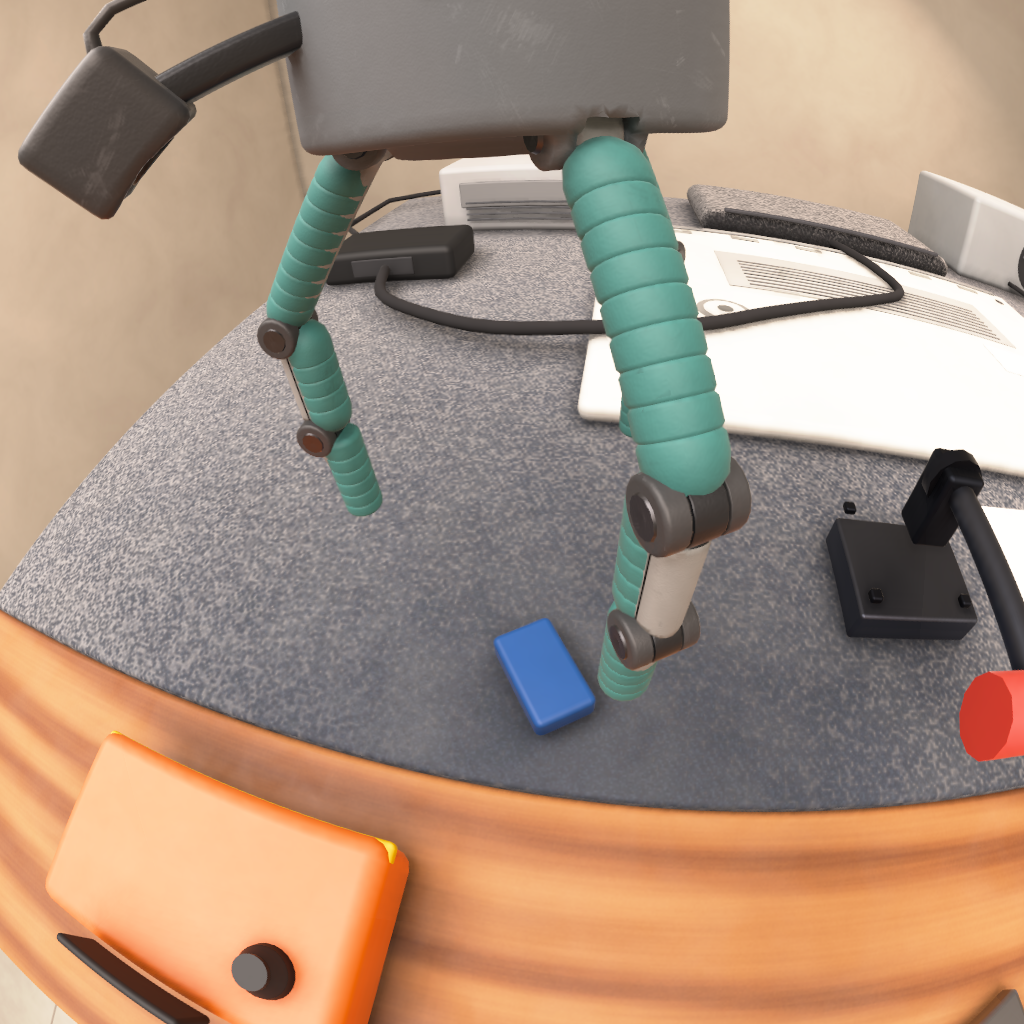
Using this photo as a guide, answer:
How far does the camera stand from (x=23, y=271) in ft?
2.978

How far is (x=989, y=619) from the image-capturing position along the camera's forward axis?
267 millimetres

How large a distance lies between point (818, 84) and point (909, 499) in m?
2.269

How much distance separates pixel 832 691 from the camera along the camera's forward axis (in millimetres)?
256

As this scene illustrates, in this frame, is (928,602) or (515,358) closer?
(928,602)

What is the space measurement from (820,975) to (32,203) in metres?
1.982

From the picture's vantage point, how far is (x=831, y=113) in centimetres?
144.6

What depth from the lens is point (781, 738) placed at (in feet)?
0.795

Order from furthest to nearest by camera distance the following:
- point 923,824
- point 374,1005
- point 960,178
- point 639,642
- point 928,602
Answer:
1. point 960,178
2. point 928,602
3. point 923,824
4. point 374,1005
5. point 639,642

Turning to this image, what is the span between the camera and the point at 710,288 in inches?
23.61

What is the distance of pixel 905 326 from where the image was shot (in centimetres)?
53.9

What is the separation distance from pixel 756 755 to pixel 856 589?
122 millimetres

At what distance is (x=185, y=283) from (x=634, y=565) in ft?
6.947

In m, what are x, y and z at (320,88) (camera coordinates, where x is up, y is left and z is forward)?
(0.075, 0.034, 0.068)

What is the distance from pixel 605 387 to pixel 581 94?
1.274 feet

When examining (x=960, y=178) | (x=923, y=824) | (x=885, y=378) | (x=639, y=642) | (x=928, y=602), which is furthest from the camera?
(x=960, y=178)

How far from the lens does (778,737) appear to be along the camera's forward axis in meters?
0.243

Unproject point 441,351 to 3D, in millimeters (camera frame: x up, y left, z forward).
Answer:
(175, 77, 553)

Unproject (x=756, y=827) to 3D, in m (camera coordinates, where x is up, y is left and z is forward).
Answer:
(-0.157, -0.122, 0.211)

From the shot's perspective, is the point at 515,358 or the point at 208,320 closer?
the point at 515,358

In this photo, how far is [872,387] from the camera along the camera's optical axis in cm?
43.3

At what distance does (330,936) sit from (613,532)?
0.955 ft
